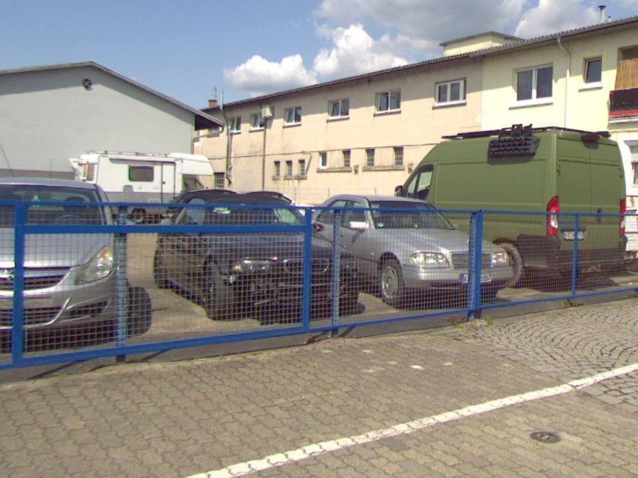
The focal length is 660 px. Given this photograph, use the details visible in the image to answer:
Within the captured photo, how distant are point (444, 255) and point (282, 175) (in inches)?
1277

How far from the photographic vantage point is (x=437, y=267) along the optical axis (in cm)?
804

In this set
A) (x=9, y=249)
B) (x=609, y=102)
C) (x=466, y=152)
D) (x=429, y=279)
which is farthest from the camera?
(x=609, y=102)

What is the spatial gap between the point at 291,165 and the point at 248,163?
5308mm

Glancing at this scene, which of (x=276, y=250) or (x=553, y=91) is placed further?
(x=553, y=91)

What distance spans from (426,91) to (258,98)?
572 inches

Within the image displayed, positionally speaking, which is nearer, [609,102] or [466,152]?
[466,152]

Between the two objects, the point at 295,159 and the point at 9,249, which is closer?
the point at 9,249

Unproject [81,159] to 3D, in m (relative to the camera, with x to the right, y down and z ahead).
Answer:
(-9.44, -3.14, 27.90)

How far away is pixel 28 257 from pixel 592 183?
818cm

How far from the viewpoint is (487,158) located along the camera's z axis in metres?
11.0

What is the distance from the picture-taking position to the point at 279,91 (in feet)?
125

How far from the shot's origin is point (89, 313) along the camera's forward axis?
5.88 metres

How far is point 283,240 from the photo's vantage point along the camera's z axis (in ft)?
19.9

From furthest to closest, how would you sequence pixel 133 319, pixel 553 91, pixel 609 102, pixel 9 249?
pixel 553 91 > pixel 609 102 > pixel 133 319 > pixel 9 249

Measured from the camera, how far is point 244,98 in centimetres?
4175

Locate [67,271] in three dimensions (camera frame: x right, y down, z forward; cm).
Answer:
(-184, 22, 521)

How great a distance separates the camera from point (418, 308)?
28.0 ft

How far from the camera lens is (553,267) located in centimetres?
990

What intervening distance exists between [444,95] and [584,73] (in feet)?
30.8

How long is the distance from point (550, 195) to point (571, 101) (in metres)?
14.2

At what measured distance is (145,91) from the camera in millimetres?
34457

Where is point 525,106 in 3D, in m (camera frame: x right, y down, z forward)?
(7.81, -4.82, 23.97)
